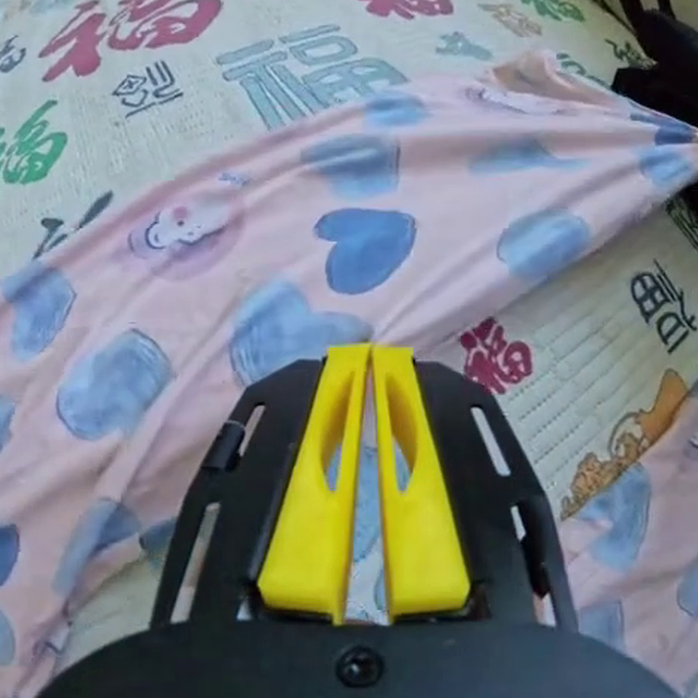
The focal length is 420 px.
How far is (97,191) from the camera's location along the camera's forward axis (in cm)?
31.0

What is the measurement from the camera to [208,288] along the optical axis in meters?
0.28

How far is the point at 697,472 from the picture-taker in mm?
277

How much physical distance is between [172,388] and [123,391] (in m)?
0.04

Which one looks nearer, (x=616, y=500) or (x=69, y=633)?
(x=69, y=633)

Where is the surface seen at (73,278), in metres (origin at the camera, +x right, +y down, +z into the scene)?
(-0.212, -0.053, 0.280)

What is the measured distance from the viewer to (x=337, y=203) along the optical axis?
1.030ft

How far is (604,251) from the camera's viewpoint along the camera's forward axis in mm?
335

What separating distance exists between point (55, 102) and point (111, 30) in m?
0.14

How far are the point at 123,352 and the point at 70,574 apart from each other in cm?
15.6

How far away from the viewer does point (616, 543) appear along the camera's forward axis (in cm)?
25.7

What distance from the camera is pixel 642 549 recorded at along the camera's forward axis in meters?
0.26

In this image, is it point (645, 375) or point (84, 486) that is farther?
point (645, 375)

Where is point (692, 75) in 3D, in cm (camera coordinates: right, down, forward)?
(36.5, -29.2, 29.2)

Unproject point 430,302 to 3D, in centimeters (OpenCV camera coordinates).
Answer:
(5.7, -3.3, 29.0)

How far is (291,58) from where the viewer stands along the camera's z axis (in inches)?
14.75

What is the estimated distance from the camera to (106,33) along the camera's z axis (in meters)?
0.38

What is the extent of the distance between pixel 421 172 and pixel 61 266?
0.984ft

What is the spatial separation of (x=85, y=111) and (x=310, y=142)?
0.25 metres

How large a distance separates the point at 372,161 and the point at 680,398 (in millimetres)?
339

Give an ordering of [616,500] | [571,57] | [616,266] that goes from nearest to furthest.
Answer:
1. [616,500]
2. [616,266]
3. [571,57]

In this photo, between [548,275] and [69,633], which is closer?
[69,633]

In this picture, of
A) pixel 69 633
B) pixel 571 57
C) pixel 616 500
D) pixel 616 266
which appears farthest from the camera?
pixel 571 57
